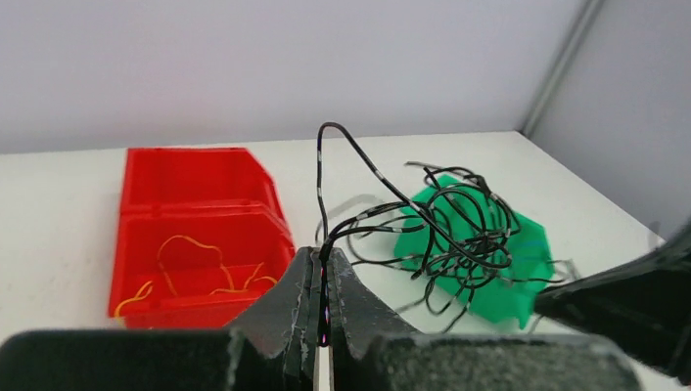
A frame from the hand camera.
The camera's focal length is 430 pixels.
what is distance of point column 463, row 27 to the camera
about 74.6 cm
does point column 513, row 195 exceed 40 cm in distance from the camera
(yes/no)
yes
What is the depth value of point column 223, row 290?
about 43.2 cm
Which lies at the greater depth: point column 588, row 116 or point column 263, row 238?
point column 588, row 116
I want to know how far point column 248, row 205 is from the camera.
about 44.5 cm
What depth would a depth sensor at the camera report for point column 393, row 305?
about 48.1 cm
